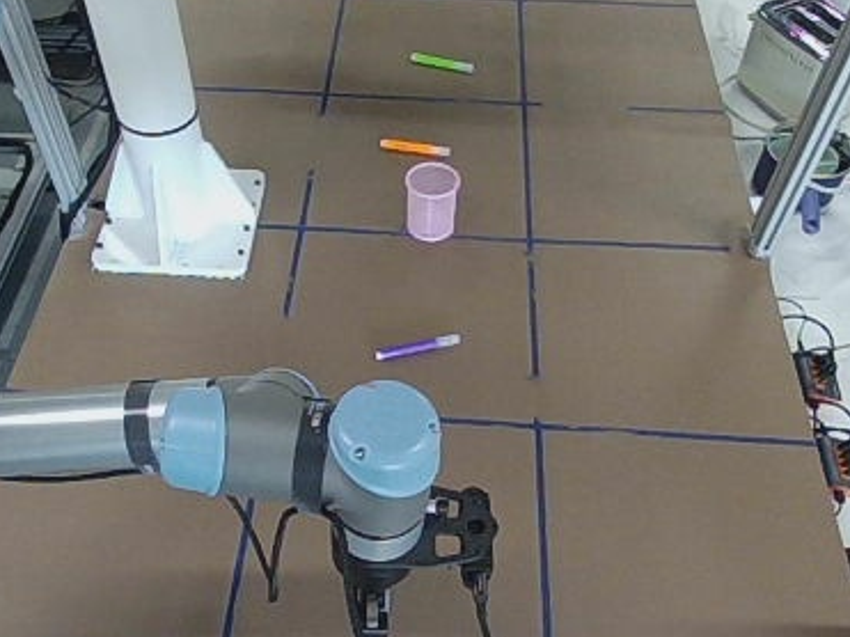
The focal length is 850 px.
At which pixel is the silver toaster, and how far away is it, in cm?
(789, 37), 177.2 cm
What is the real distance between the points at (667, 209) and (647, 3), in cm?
73.4
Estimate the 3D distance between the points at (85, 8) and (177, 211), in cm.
32.9
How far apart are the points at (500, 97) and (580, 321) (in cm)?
61.7
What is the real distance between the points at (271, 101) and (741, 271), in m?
0.958
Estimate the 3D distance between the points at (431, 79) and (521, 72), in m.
0.189
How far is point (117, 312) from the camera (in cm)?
136.6
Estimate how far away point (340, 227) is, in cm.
148.7
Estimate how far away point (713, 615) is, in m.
1.072
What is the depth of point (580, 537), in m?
1.139
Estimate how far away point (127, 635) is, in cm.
105.5
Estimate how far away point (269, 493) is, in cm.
58.8
